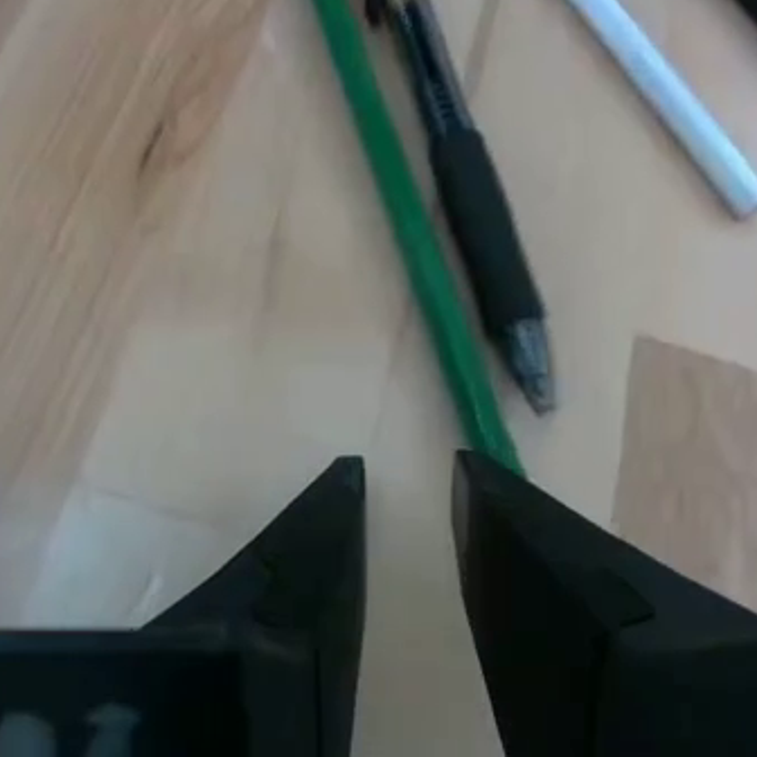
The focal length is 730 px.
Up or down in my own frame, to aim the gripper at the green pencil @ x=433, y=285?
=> Up
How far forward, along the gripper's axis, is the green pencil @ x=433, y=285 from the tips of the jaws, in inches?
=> 1.3 in
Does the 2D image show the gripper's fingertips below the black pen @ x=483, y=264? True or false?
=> True
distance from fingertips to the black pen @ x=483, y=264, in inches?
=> 1.8 in
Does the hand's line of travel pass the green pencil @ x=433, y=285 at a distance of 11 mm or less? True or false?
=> False
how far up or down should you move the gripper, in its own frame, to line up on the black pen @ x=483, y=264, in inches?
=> 1.0 in up
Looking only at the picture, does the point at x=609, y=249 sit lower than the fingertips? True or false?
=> False
